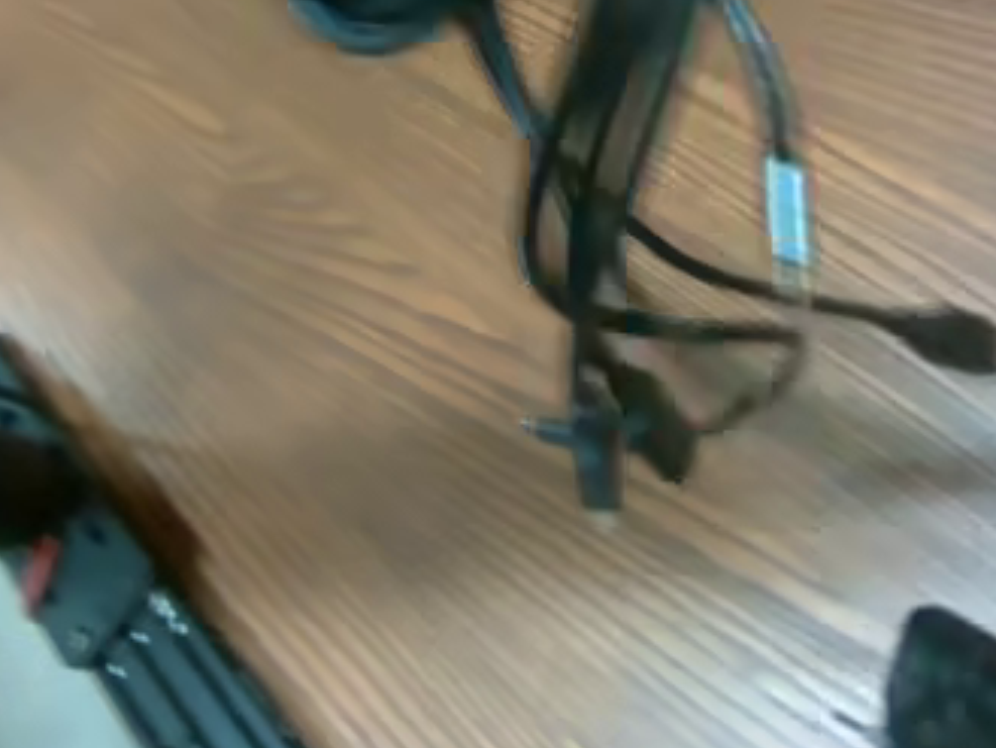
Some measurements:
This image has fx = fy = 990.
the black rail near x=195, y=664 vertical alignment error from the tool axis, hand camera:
285 millimeters down
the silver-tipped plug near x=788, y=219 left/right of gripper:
right
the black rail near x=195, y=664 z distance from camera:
468 millimeters
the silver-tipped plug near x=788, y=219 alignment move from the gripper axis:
161 millimeters to the right and 82 millimeters down
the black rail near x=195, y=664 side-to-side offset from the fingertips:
111 millimeters to the left
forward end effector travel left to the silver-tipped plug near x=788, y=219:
344 millimeters
